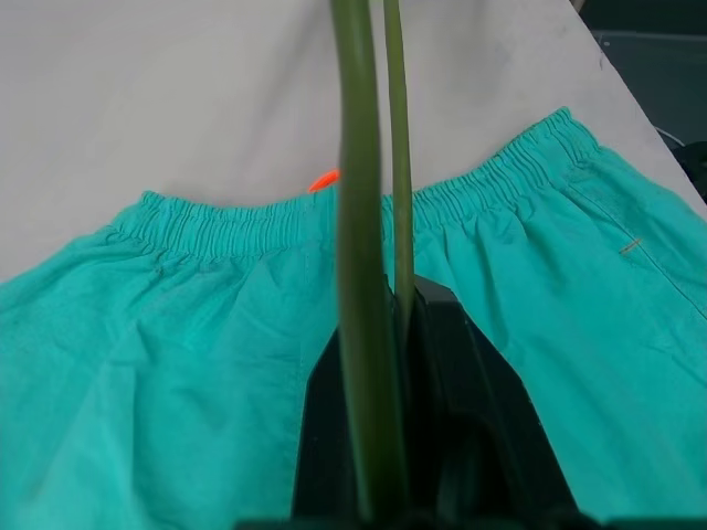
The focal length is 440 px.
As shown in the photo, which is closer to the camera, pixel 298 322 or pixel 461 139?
pixel 298 322

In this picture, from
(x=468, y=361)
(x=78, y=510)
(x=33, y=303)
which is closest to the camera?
(x=468, y=361)

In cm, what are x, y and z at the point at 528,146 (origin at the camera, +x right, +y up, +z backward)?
(8.4, 5.7, -20.3)

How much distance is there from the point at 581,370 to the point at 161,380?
0.170 meters

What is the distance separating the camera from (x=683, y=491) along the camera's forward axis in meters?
0.160

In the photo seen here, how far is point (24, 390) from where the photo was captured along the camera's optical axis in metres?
0.174

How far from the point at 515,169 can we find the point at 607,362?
94mm

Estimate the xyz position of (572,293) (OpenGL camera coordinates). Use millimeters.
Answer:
(96, -11, -186)

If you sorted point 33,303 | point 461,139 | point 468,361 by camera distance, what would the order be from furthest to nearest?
point 461,139 → point 33,303 → point 468,361

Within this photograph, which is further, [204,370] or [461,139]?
[461,139]

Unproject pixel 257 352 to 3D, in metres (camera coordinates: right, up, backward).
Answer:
(-0.037, -0.035, -0.177)

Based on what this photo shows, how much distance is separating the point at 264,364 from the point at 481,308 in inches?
3.65

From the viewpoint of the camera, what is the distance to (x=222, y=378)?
17.5 cm

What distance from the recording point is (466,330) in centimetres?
7.2

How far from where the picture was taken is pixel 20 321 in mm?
185

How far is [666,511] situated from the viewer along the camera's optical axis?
0.157 metres

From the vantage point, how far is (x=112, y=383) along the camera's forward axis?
0.558 ft

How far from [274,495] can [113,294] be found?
11.0 cm

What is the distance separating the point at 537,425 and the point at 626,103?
240 mm

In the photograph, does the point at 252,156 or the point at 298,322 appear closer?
the point at 298,322

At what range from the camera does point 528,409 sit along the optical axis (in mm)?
64

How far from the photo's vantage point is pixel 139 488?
155mm

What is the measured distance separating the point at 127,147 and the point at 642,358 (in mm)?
276
